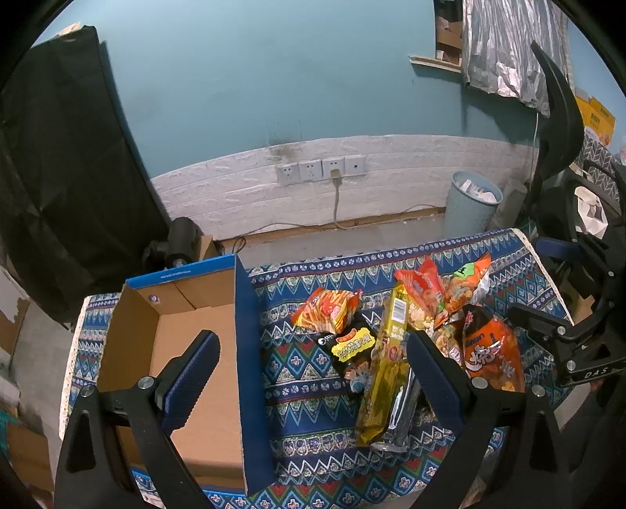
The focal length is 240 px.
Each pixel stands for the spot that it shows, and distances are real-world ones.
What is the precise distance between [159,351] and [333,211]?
0.842 metres

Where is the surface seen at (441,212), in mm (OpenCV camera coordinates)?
(649, -260, 1060)

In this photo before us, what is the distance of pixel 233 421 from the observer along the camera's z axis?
0.934 ft

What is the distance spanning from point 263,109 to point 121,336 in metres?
0.738

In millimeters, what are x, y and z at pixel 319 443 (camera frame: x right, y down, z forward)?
(9, 223, 239)

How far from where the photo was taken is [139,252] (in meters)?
0.696

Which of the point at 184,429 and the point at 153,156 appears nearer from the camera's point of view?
the point at 184,429

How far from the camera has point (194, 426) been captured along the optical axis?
273mm

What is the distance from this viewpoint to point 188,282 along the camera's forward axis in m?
0.356

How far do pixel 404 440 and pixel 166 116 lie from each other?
1.019m

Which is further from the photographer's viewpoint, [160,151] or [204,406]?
[160,151]

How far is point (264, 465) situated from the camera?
0.646ft

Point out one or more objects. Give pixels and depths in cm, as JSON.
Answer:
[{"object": "box", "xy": [173, 333], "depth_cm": 37.9}]

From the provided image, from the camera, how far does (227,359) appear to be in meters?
0.350

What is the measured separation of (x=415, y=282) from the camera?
0.370 m

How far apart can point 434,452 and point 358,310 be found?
0.835 ft

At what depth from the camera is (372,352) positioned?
29.9 cm

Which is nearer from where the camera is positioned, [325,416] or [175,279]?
[325,416]
